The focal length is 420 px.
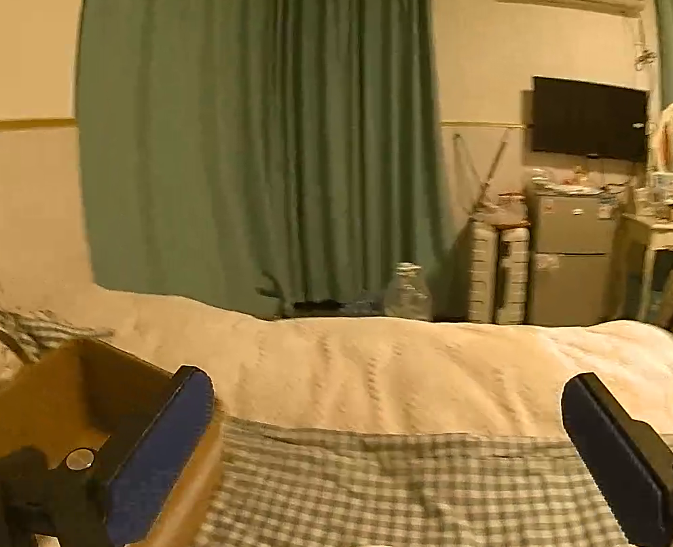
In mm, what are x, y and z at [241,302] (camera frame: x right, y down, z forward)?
(-462, 143, 1998)

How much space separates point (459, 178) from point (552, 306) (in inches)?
34.82

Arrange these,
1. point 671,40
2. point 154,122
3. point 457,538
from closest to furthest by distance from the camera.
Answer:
point 457,538
point 154,122
point 671,40

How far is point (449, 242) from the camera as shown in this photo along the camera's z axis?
2.326m

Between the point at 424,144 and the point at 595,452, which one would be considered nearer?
the point at 595,452

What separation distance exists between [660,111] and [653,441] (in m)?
2.665

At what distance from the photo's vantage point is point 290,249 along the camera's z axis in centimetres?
257.0

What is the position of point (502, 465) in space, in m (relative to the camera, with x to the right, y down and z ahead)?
(0.191, 0.234, 0.438)

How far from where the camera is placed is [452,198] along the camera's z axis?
2.290 m

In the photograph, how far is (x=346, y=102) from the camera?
2342 millimetres

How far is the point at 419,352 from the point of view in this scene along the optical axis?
65.4cm

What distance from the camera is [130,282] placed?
1.263 meters

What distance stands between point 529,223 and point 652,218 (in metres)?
0.713

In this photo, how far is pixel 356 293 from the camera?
103.49 inches

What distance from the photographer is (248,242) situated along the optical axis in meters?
2.066

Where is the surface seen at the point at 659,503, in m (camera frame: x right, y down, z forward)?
(0.061, 0.047, 0.055)

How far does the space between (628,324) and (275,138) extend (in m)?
2.131

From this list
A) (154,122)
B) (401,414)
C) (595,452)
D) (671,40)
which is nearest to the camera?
(595,452)

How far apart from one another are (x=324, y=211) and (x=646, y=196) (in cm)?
190.1

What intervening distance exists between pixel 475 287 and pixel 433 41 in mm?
1411

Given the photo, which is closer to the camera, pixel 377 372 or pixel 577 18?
pixel 377 372

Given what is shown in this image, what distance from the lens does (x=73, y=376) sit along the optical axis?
45.3 cm

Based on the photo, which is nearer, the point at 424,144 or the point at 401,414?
the point at 401,414
